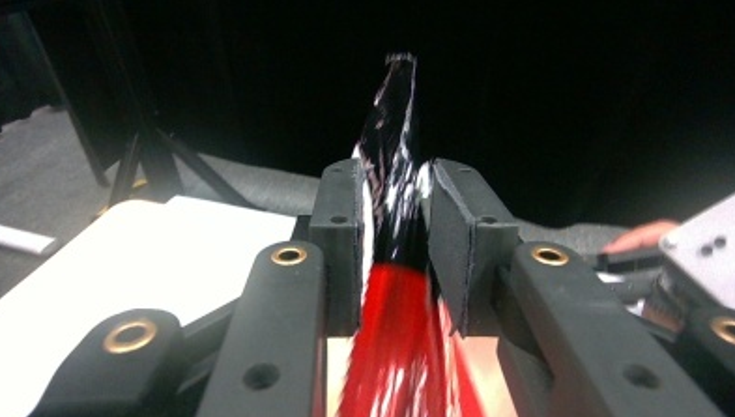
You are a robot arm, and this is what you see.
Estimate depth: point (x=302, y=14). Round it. 88 centimetres
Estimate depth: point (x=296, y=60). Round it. 95 centimetres
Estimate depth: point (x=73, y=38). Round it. 106 centimetres
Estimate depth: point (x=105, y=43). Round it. 111 centimetres
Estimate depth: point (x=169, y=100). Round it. 124 centimetres
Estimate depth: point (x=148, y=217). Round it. 46 centimetres
